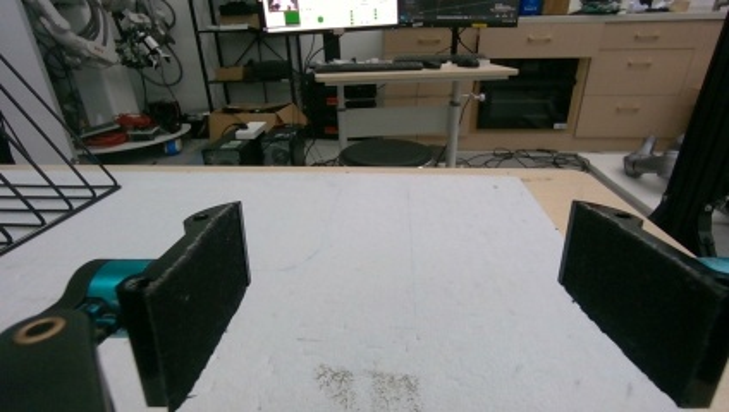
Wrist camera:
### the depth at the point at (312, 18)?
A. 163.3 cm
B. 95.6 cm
A

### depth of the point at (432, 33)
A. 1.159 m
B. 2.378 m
B

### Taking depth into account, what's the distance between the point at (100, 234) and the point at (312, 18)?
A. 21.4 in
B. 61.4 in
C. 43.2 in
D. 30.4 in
B

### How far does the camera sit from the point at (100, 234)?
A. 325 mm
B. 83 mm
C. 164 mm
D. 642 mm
A

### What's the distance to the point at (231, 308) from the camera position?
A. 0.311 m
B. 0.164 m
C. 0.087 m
C

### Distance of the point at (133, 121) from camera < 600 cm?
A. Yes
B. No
A

